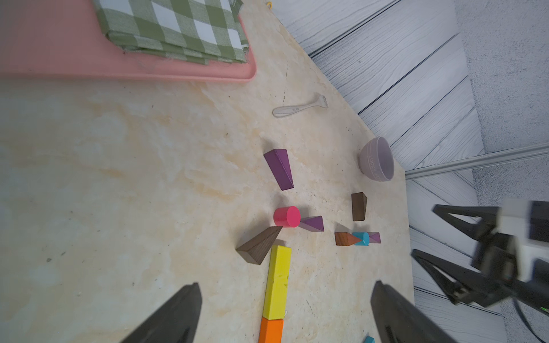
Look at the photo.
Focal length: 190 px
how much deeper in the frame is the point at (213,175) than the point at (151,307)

~63 mm.

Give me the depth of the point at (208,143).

~247 mm.

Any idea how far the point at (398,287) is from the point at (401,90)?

~545 mm.

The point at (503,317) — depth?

~580 mm.

